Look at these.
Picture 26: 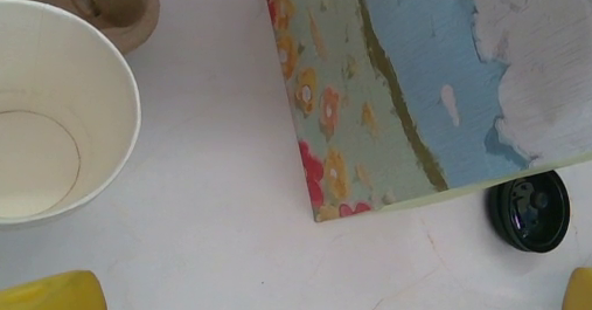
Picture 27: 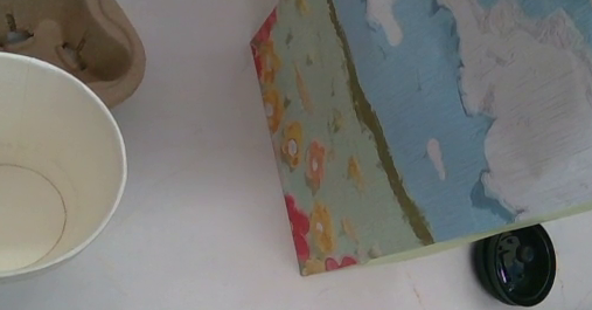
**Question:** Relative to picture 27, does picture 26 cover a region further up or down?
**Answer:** Down.

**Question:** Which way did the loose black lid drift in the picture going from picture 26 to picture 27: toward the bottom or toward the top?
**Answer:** Toward the bottom.

